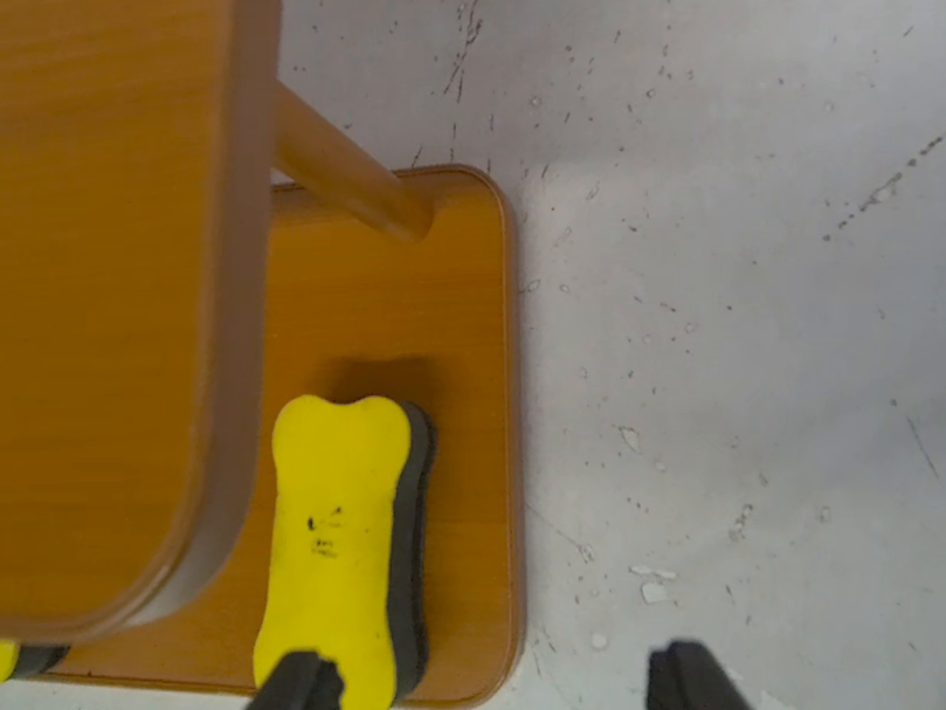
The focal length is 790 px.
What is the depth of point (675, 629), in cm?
19.9
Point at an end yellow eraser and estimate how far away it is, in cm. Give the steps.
Location: (343, 539)
Edge pixels: (271, 550), (424, 564)
Span in the image = √((424 - 271)² + (564 - 550)²) = 154 px
True span ≈ 3.9 cm
Distance from the camera = focal length · true span / span in the image = 790 · 3.9 / 154 = 20.0 cm
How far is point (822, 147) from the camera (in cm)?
21.7
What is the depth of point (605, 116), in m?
0.236
